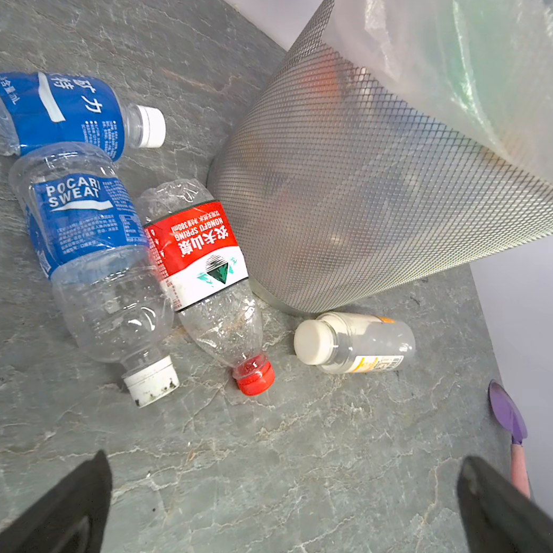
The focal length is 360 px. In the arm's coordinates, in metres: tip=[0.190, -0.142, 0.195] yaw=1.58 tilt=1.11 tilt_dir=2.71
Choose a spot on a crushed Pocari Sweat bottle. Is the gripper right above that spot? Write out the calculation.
Crushed Pocari Sweat bottle: pixel (86, 231)
Where the gripper would land: (77, 482)
Error right in the image ≈ -0.039 m (measured in the arm's xy plane; from this camera angle, the point appears right of the landing spot)
Error up in the image ≈ 0.125 m
Image right, in the arm's axes = (cos(yaw), sin(yaw)) = (cos(1.58), sin(1.58)) = (-0.009, 1.000)
Image up, in the arm's axes = (-sin(yaw), cos(yaw)) = (-1.000, -0.009)
Move = error right · image right + error up · image up = -0.039 · (-0.009, 1.000) + 0.125 · (-1.000, -0.009) = (-0.125, -0.040) m
Target = tip + move = (0.190, -0.142) + (-0.125, -0.040) = (0.065, -0.182) m
Distance to move = √((-0.125)² + (-0.040)²) = 0.131 m
Lined up (within 0.02 m)? 0.131 ≥ 0.02, so no
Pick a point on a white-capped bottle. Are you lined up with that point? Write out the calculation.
White-capped bottle: pixel (350, 343)
Where the gripper would land: (77, 482)
Error right in the image ≈ 0.204 m
Error up in the image ≈ 0.108 m
Image right, in the arm's axes = (cos(yaw), sin(yaw)) = (cos(1.58), sin(1.58)) = (-0.009, 1.000)
Image up, in the arm's axes = (-sin(yaw), cos(yaw)) = (-1.000, -0.009)
Move = error right · image right + error up · image up = 0.204 · (-0.009, 1.000) + 0.108 · (-1.000, -0.009) = (-0.110, 0.203) m
Target = tip + move = (0.190, -0.142) + (-0.110, 0.203) = (0.080, 0.061) m
Distance to move = √((-0.110)² + 0.203²) = 0.231 m
Lined up (within 0.02 m)? 0.231 ≥ 0.02, so no
